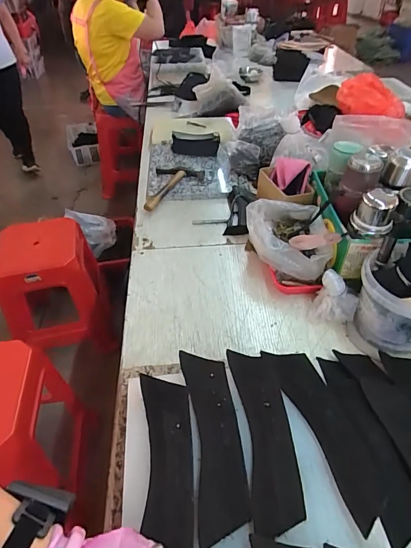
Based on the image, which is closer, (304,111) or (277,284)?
(277,284)

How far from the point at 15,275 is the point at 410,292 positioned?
1.190m

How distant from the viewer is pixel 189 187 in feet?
3.563

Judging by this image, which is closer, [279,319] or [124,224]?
[279,319]

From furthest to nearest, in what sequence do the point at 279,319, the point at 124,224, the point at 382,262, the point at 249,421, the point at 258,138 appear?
the point at 124,224 → the point at 258,138 → the point at 279,319 → the point at 382,262 → the point at 249,421

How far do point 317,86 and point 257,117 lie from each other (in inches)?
16.91

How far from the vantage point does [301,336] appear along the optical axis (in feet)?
2.351

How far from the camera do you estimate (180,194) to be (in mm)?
1073

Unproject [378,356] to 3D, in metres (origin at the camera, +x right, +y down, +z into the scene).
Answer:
(0.308, 0.148, 0.669)

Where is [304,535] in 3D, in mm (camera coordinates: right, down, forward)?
(109, 287, 417)

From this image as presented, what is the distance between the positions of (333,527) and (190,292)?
1.536 ft

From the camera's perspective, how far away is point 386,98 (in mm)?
1203

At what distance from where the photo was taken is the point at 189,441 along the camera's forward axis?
490mm

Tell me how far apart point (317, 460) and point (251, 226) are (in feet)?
1.559

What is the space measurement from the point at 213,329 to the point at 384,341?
1.018ft

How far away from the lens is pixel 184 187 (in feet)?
3.554

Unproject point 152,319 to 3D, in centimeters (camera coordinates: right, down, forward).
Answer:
(-10.9, 9.2, 75.0)

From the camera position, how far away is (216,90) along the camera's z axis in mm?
1488

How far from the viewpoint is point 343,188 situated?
736 mm

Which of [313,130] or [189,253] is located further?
[313,130]

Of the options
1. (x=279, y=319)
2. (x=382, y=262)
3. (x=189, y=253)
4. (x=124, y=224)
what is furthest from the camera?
(x=124, y=224)

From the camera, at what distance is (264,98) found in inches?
66.05

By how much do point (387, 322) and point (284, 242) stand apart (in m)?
0.250
